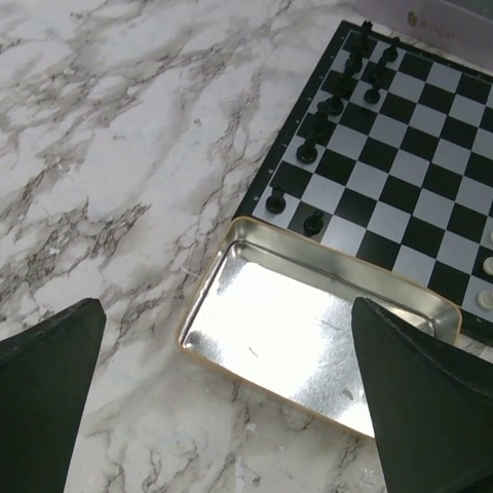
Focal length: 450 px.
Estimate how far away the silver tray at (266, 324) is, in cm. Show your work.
True size ≈ 12.2 cm
Opposite edges: (286, 399), (352, 258)
Apparent size = √((352 - 286)² + (399 - 258)²) = 156 px
Distance = focal length · true size / apparent size = 450 · 12.2 / 156 = 35.2 cm
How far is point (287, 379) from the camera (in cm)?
35.1
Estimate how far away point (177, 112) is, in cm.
45.0
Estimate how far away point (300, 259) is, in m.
0.375
